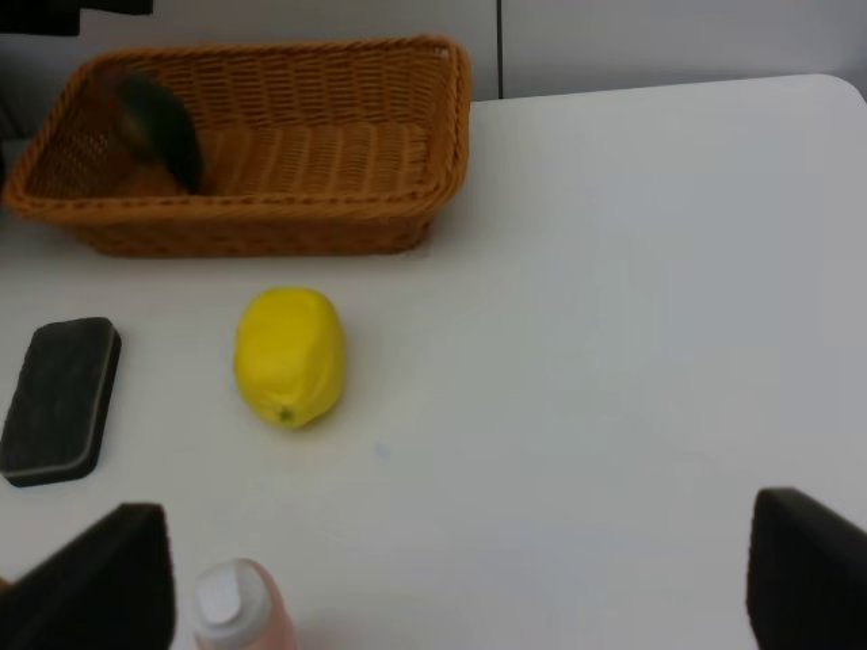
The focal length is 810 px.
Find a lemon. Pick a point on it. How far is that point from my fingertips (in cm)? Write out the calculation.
Where the fingertips would meet: pixel (462, 539), depth ≈ 12.0 cm
Lemon: pixel (290, 344), depth ≈ 42.6 cm
Ahead = object depth − fingertip depth = 42.6 − 12.0 = 30.6 cm
Right of the fingertips ≈ -7.8 cm
Down from the fingertips ≈ -2.3 cm
Total distance = √(ahead² + right² + down²) = √(30.6² + (-7.8)² + (-2.3)²) = 31.7 cm
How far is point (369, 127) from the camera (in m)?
0.63
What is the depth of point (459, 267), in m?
0.53
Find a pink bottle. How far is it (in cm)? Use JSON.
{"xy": [236, 601], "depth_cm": 27.3}
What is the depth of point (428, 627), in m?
0.38
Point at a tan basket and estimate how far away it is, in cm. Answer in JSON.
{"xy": [335, 142], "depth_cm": 62.4}
